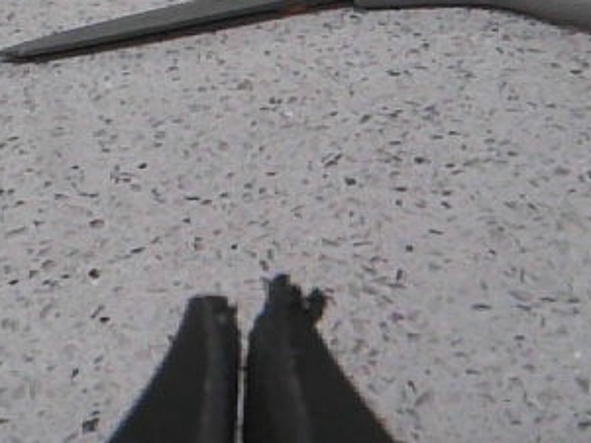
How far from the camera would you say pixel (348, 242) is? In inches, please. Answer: Approximately 7.6 inches.
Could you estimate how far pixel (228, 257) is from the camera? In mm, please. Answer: Approximately 188 millimetres.
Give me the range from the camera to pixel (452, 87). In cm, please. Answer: Approximately 23.3 centimetres.
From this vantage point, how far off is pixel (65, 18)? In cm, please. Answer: Approximately 25.2 centimetres.
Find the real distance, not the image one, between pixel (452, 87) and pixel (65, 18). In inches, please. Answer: Approximately 4.1 inches.
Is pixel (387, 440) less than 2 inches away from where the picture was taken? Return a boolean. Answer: False
